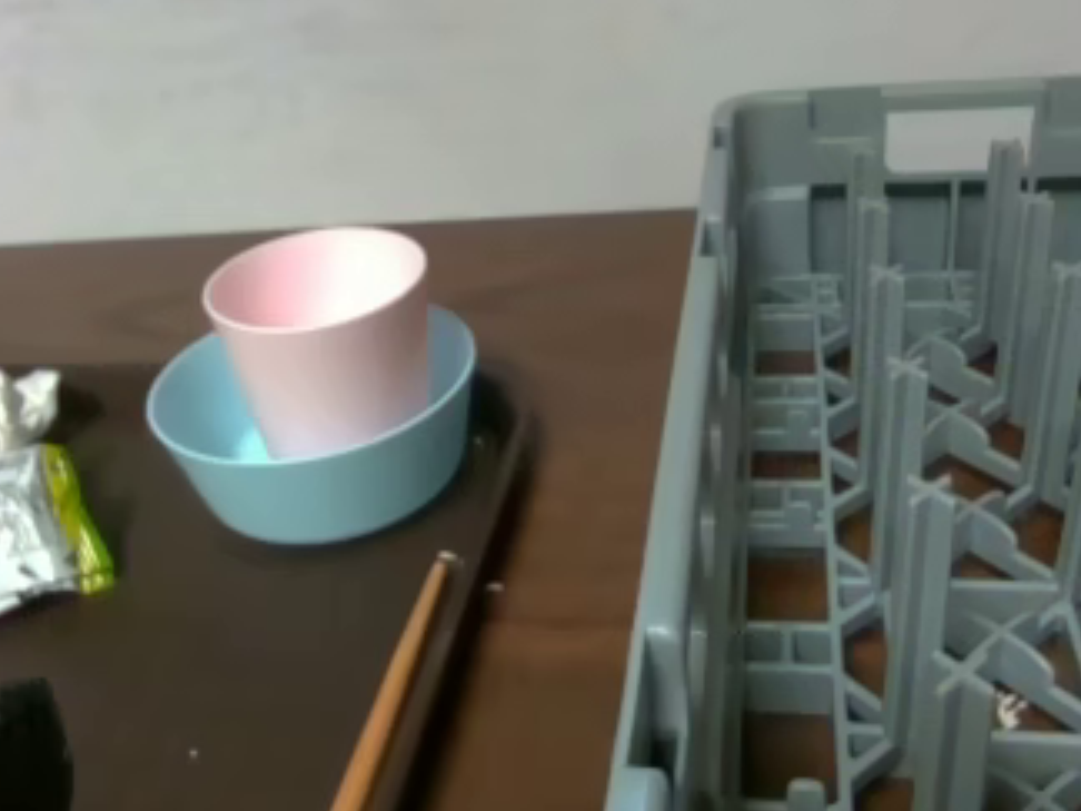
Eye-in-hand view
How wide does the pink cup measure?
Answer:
6.5 centimetres.
